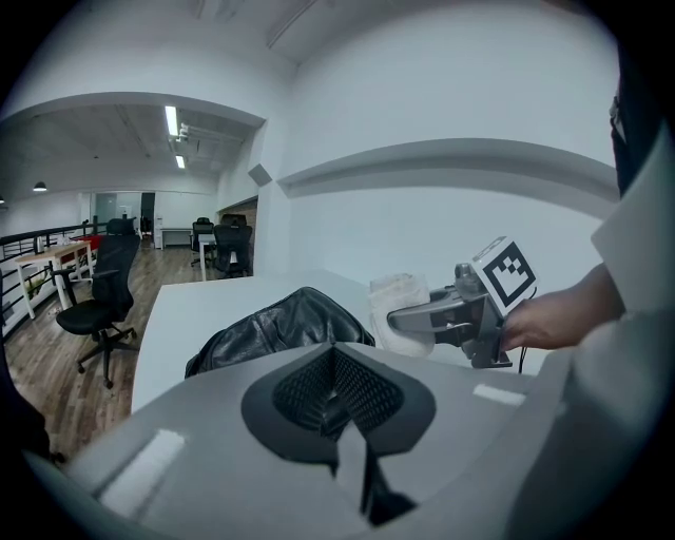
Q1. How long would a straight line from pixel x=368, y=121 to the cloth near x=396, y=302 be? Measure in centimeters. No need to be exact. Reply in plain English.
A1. The actual distance between pixel x=368, y=121 and the cloth near x=396, y=302 is close to 97 centimetres.

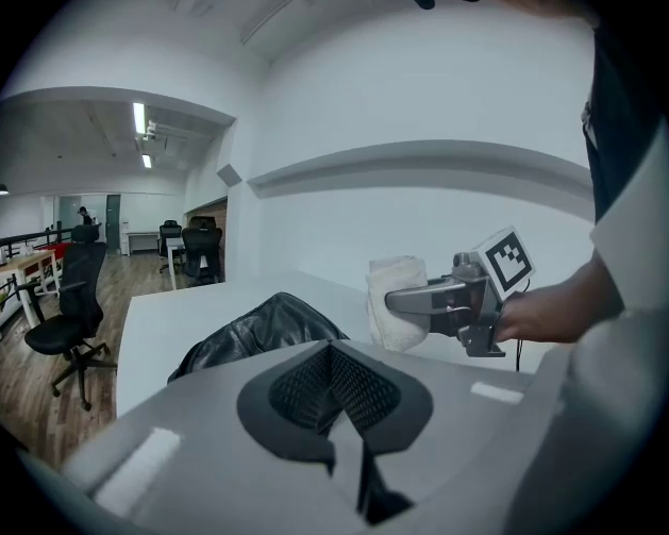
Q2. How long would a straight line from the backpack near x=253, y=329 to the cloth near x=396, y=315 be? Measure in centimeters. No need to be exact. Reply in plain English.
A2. The actual distance between the backpack near x=253, y=329 and the cloth near x=396, y=315 is close to 30 centimetres.

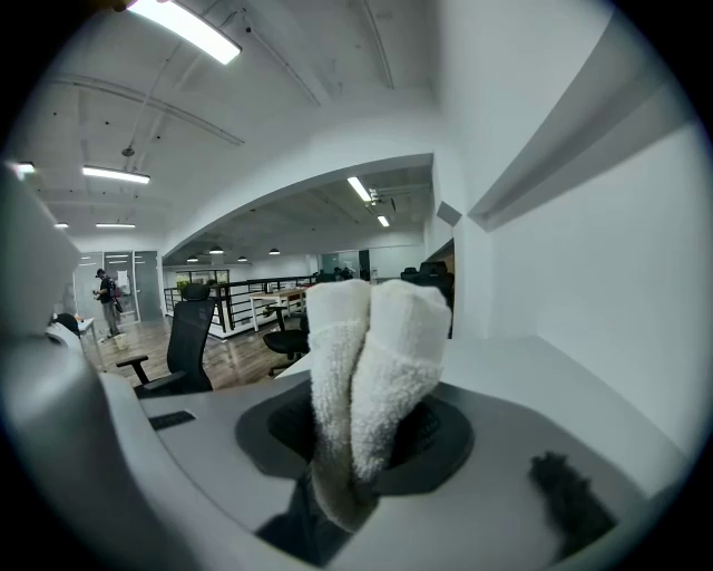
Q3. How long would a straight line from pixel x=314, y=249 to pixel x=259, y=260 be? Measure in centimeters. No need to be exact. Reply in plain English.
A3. The actual distance between pixel x=314, y=249 and pixel x=259, y=260 is close to 206 centimetres.

